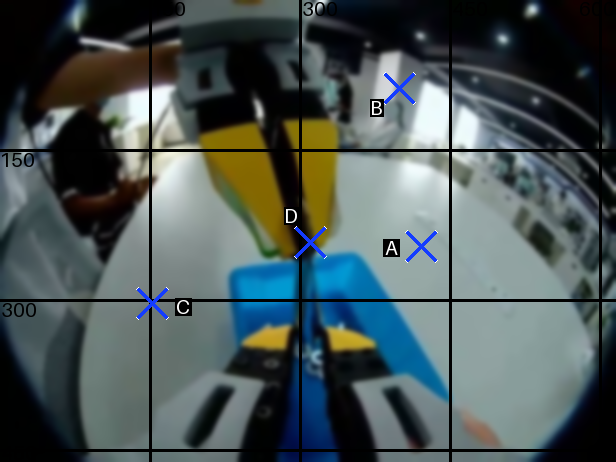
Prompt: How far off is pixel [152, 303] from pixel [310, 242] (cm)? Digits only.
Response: 20.9

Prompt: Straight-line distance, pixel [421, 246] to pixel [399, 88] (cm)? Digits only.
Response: 421.2

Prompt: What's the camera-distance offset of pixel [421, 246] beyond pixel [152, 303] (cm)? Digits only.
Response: 14.8

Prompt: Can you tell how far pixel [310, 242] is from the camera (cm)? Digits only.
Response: 6.3

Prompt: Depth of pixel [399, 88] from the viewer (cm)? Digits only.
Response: 294.6

